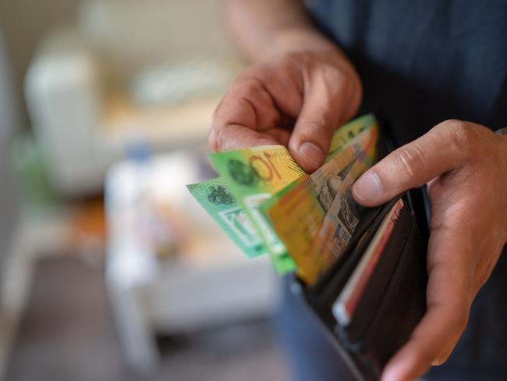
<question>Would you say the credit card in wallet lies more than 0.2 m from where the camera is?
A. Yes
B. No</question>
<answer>A. Yes</answer>
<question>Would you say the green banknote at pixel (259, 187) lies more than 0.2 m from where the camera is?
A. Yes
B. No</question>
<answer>A. Yes</answer>
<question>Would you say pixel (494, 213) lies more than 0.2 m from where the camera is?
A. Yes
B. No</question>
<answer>A. Yes</answer>
